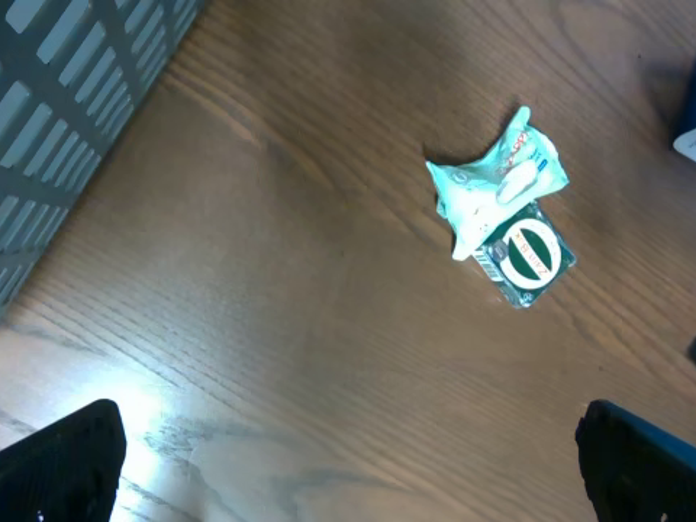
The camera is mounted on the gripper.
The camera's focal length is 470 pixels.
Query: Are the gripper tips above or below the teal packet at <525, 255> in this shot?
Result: below
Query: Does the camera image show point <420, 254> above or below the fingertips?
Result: above
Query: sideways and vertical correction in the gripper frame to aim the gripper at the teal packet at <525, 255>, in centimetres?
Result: 14.2 cm to the right, 8.9 cm down
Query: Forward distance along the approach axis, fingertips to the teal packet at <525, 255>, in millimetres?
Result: 270 mm
